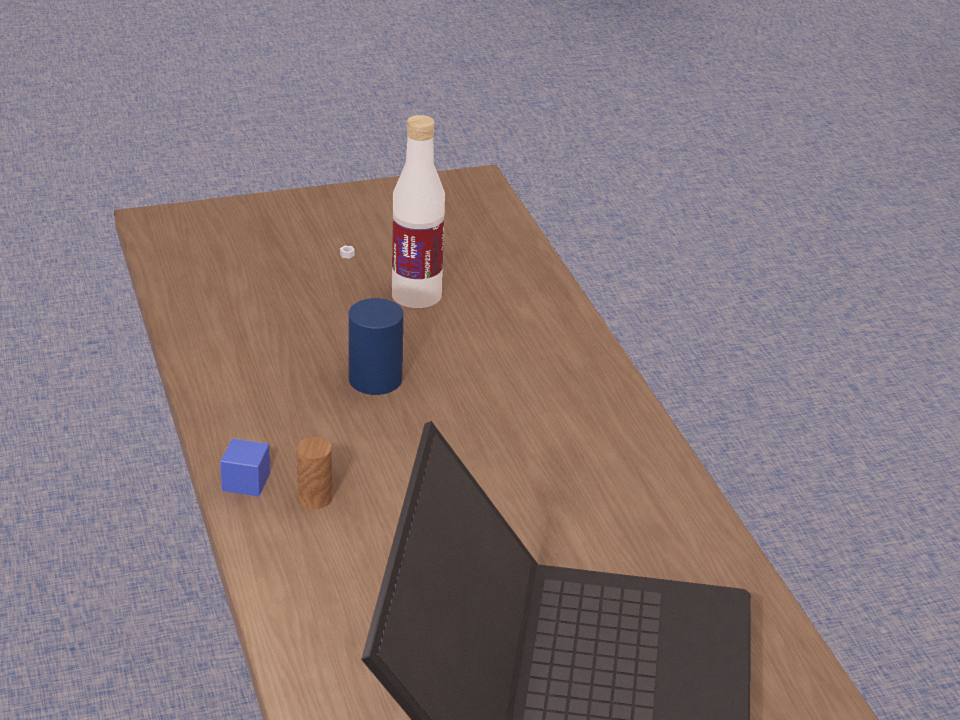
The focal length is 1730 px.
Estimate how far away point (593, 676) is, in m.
1.546
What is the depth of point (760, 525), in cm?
286.8
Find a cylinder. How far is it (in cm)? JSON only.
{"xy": [375, 346], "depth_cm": 186.8}
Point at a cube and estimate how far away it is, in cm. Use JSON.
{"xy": [245, 467], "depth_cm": 173.4}
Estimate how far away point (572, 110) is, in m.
4.107
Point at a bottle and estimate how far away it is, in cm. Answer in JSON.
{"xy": [418, 221], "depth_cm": 198.7}
